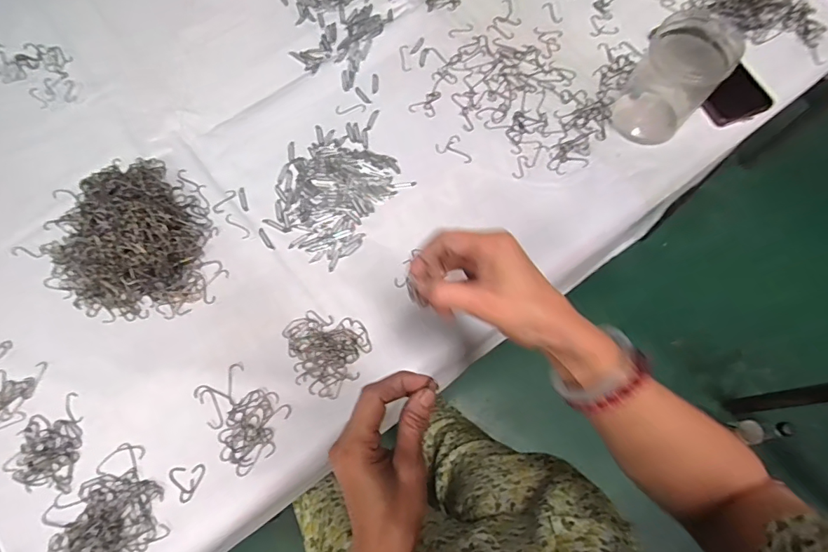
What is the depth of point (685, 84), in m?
0.49
